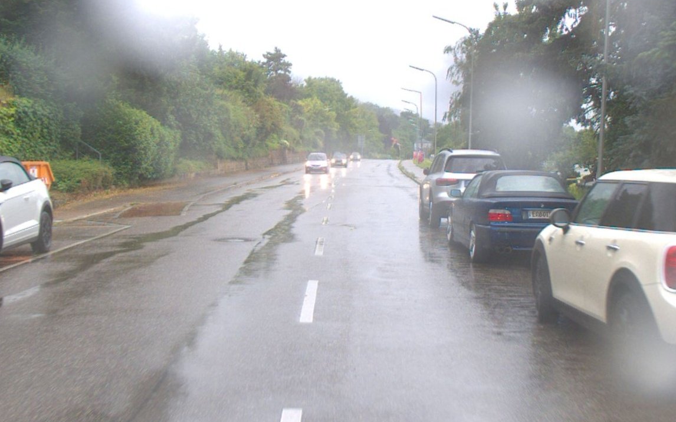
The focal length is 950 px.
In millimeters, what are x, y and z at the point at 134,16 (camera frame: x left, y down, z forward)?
(7747, -7070, 35953)

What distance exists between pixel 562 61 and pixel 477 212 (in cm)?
1725

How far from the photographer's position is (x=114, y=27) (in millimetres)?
35608

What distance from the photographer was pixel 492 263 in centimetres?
1373

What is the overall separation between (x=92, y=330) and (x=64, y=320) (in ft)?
1.94

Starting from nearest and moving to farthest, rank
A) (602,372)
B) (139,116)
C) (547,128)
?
(602,372) → (139,116) → (547,128)

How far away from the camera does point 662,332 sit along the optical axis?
6335 millimetres

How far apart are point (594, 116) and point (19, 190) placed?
20764 millimetres

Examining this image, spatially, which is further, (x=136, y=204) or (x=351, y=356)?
(x=136, y=204)

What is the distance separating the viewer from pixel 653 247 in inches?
255

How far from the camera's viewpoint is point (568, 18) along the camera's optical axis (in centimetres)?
3009

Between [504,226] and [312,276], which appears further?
[504,226]

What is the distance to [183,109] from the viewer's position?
42779 mm

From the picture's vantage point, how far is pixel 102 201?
3052 cm

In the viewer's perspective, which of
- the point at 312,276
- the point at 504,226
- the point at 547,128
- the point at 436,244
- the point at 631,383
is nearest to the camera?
the point at 631,383

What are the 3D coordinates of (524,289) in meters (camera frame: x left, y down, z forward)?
(-2.58, 1.03, 13.30)

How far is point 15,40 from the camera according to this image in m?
33.8

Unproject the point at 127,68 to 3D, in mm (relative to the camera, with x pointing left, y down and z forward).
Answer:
(8552, -5522, 38471)

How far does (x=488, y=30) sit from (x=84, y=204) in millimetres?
46910

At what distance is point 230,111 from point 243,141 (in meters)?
7.75

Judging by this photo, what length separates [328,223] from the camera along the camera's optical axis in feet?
71.7

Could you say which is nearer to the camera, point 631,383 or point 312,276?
point 631,383

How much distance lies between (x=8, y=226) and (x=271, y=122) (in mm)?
61526
